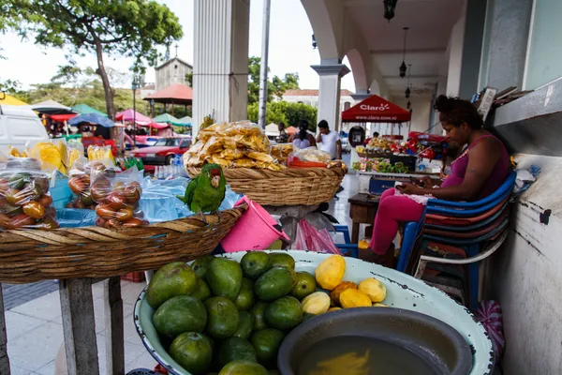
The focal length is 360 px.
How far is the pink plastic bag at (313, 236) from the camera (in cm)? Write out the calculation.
Edge pixels: (290, 248), (341, 254)
Physical size ≈ 27.0 cm
Size in the image = √((341 − 290)² + (254 − 248)²) = 51 px
Distance = focal length × physical size ÷ size in the image = 360 × 27.0 ÷ 51 = 190.6 cm
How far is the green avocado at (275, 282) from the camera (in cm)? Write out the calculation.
Edge pixels: (254, 283), (295, 283)
Physical size ≈ 10.7 cm
Size in the image = 295 − 254 = 41 px
Distance = focal length × physical size ÷ size in the image = 360 × 10.7 ÷ 41 = 94.0 cm
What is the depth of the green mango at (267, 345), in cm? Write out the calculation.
Edge pixels: (267, 328), (267, 366)
Physical size ≈ 8.8 cm
Size in the image = 366 − 328 = 38 px
Distance = focal length × physical size ÷ size in the image = 360 × 8.8 ÷ 38 = 83.4 cm
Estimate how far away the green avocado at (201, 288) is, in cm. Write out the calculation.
Edge pixels: (204, 280), (196, 298)
Physical size ≈ 4.9 cm
Size in the image = √((204 − 196)² + (298 − 280)²) = 20 px
Distance = focal length × physical size ÷ size in the image = 360 × 4.9 ÷ 20 = 88.2 cm
